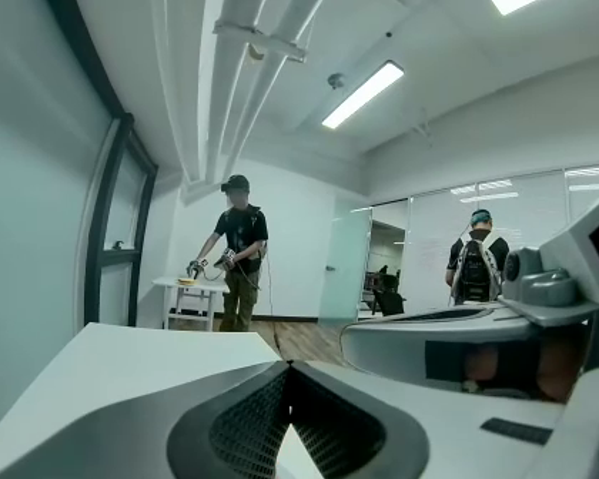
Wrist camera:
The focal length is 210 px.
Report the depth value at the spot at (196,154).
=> About 2.06 m.
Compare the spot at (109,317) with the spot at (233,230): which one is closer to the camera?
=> The spot at (109,317).
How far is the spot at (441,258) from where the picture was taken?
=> About 2.70 m.
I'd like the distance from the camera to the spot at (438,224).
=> About 2.83 m.
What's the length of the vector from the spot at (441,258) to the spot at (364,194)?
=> About 1.97 m.
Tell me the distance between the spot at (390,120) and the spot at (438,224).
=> About 1.75 m.
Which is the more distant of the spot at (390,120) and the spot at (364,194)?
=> The spot at (364,194).
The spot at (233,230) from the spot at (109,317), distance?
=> About 1.32 m.
